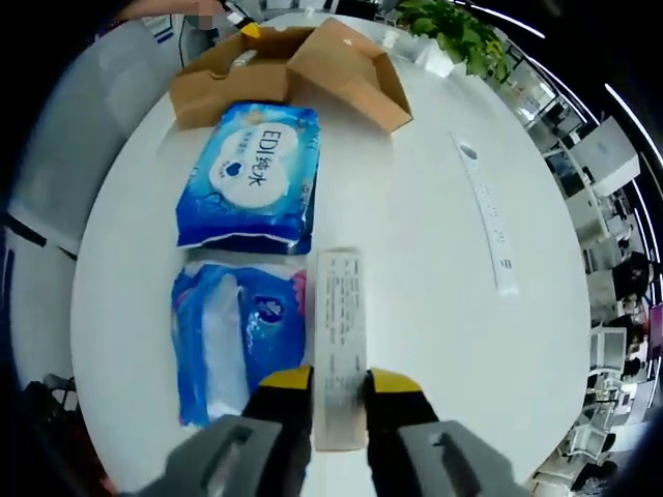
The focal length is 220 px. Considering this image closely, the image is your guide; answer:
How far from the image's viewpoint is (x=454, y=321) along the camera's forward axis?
0.667 feet

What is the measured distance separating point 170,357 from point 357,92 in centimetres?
32.1

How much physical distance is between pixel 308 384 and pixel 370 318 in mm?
106

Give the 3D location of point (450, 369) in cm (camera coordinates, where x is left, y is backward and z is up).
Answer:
(-11.3, -18.8, -10.6)

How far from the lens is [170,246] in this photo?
162 millimetres

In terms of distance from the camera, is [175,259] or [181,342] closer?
[181,342]

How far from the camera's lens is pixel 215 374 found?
3.65 inches

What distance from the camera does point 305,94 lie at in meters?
0.259

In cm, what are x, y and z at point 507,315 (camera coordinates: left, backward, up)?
(-22.2, -22.4, -6.5)

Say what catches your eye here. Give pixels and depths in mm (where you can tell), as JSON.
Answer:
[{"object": "plant", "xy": [456, 31]}, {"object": "long white bar", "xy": [487, 212], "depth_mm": 267}, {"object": "box", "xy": [300, 67]}, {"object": "long white paper strip", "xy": [340, 342], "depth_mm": 108}, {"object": "blue wipes pack", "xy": [254, 176], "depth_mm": 161}, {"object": "blue tissue pack", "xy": [233, 337], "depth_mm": 101}]

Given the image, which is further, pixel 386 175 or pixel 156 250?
pixel 386 175

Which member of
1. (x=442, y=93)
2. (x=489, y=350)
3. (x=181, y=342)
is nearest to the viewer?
(x=181, y=342)

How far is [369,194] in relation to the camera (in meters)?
0.223

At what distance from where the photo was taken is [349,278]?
0.121 metres

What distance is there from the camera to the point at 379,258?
20.4cm

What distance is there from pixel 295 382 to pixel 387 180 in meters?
0.224

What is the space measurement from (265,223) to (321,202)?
7.9cm

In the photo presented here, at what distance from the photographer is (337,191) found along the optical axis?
0.707 ft
